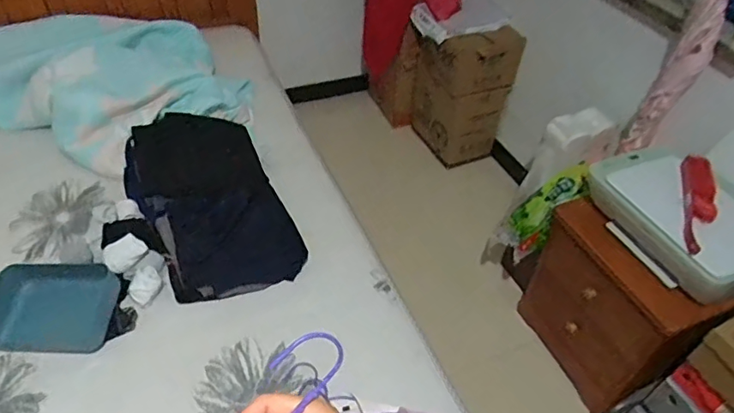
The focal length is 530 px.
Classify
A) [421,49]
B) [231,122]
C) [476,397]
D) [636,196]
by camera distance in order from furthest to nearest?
1. [421,49]
2. [476,397]
3. [231,122]
4. [636,196]

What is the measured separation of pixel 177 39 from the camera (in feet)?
5.457

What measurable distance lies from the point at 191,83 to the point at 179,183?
333 mm

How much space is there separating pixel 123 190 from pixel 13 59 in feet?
2.120

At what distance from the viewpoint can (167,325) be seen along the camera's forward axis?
1.119 meters

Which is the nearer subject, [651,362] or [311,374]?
[311,374]

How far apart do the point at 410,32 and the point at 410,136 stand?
1.478ft

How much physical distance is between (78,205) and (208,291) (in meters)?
0.506

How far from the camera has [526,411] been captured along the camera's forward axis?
1634mm

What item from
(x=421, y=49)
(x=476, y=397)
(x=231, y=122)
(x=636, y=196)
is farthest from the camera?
(x=421, y=49)

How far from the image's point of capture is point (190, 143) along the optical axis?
1.427 metres

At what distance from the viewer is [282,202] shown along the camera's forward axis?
52.06 inches

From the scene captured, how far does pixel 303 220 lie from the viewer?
4.186ft

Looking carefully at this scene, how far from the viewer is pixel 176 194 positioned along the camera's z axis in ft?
4.422

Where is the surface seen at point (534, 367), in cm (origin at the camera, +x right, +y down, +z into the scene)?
(52.5, 50.3, 164.5)

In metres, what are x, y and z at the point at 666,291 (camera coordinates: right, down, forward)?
(0.686, 0.195, 1.204)

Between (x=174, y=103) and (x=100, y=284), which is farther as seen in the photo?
(x=174, y=103)

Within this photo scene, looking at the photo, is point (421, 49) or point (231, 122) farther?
point (421, 49)

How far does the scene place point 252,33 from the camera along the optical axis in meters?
2.054

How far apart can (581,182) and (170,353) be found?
1119mm

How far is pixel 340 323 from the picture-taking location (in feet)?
3.827

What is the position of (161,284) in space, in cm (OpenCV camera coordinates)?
(-46.5, 17.8, 118.9)

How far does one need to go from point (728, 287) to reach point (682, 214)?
179 millimetres
